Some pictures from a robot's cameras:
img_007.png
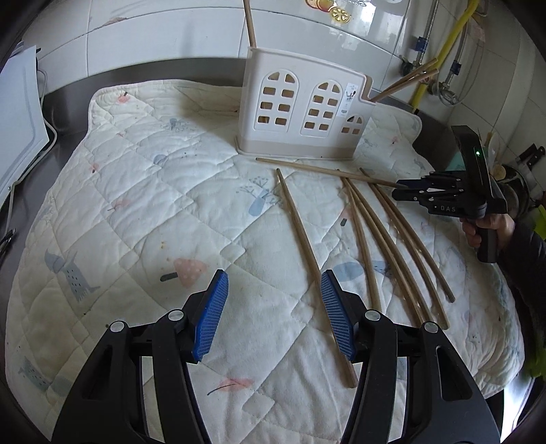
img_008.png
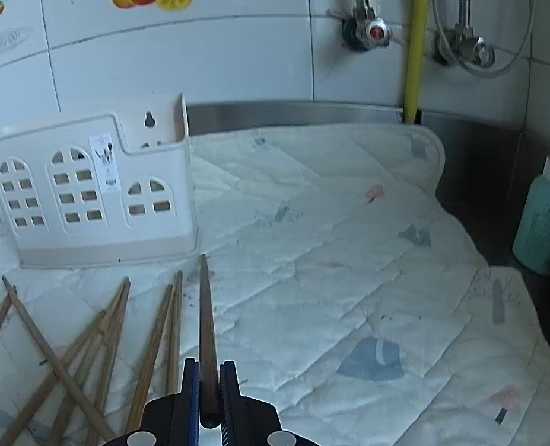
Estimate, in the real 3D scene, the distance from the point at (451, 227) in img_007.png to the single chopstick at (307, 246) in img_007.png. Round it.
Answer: 28 cm
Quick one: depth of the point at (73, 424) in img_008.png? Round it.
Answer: 16 cm
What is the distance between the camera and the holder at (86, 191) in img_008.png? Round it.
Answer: 28 cm
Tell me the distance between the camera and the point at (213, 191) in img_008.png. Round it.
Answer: 44 cm
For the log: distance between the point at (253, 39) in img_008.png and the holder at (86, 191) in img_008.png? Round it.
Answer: 26 cm
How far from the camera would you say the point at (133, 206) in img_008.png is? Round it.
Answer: 30 cm
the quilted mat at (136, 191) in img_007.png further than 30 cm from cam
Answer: Nope
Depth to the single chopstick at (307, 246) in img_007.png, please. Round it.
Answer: 19 cm
